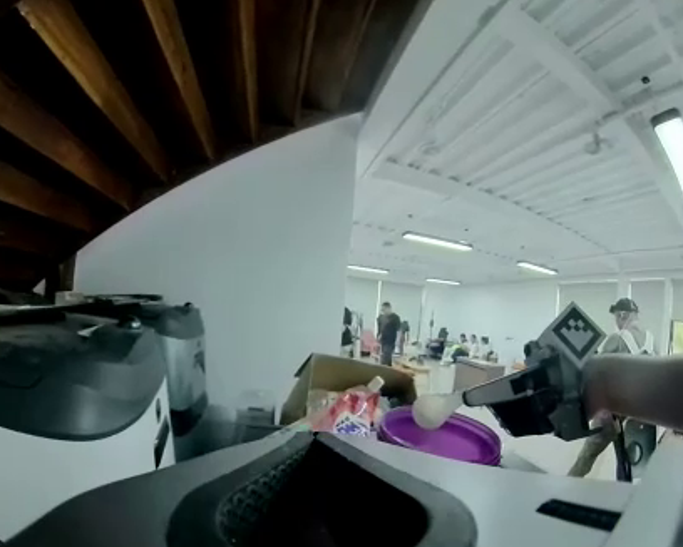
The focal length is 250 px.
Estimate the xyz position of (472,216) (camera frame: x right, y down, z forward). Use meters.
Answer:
(1.768, -0.787, 3.292)

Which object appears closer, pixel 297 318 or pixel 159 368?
pixel 159 368

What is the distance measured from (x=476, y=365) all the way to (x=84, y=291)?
16.678ft

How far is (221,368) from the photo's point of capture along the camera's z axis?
4.373 feet

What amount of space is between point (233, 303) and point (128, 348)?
1.114m

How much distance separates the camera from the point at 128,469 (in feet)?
0.735

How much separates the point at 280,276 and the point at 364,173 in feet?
4.501

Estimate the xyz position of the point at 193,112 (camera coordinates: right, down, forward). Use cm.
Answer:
(-62.5, -73.4, 92.9)

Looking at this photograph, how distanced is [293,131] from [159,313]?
1.307m

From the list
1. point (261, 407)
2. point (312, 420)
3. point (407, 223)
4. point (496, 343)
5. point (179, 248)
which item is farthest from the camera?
point (496, 343)

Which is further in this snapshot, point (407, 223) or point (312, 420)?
point (407, 223)

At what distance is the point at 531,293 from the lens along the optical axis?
4695 millimetres

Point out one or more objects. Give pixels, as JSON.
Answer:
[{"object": "staircase", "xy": [139, 77]}]

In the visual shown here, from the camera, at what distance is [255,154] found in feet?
4.782

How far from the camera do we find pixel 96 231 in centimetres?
111.5

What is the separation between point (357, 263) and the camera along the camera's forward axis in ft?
15.786

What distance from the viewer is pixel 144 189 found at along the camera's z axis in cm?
121.7

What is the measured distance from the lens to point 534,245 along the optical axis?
3789 millimetres
